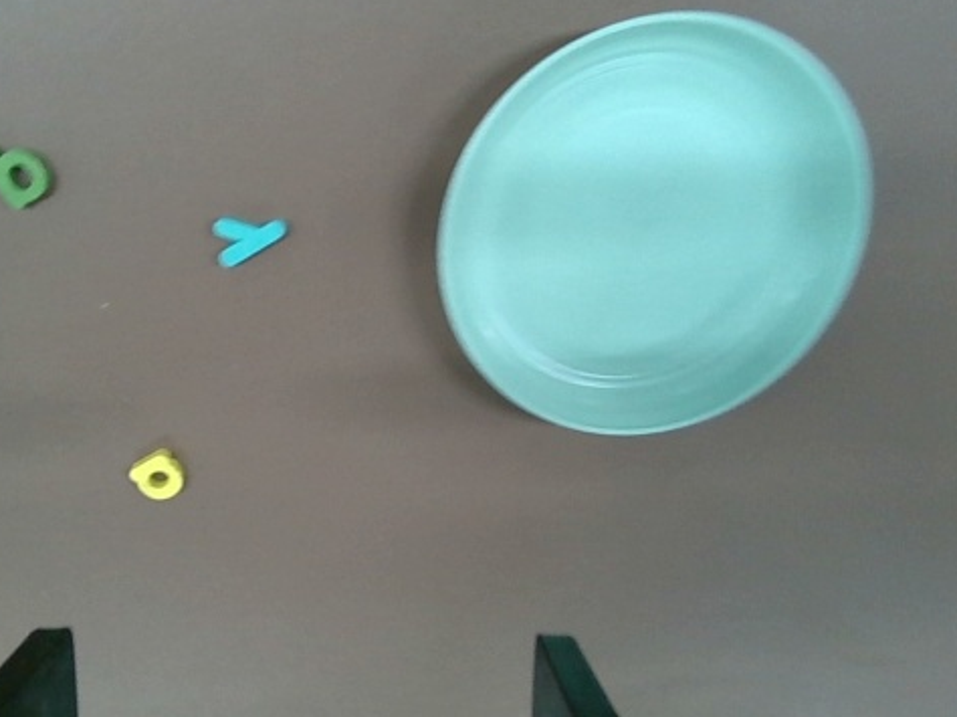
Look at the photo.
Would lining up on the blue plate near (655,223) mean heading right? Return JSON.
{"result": true}
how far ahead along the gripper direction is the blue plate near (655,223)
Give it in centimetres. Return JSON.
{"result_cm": 22.8}
